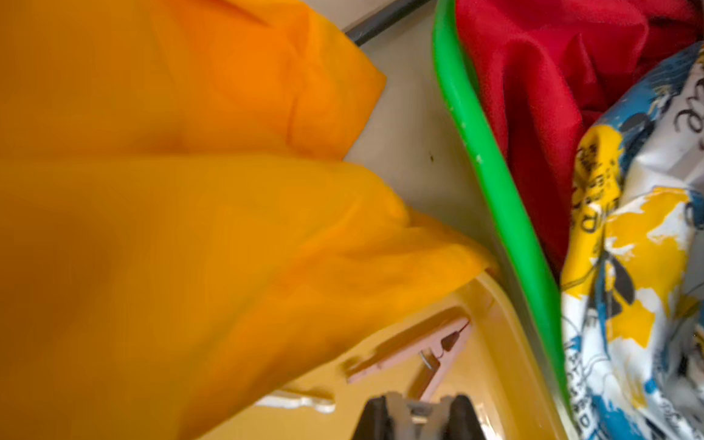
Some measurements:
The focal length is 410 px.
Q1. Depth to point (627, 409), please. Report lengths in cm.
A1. ~14.3 cm

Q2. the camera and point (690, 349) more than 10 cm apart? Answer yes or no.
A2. Yes

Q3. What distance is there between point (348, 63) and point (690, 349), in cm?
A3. ~21.1 cm

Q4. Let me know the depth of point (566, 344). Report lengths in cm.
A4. ~15.1 cm

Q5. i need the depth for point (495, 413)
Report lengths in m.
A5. ~0.235 m

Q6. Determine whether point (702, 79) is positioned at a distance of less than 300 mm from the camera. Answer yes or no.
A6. Yes

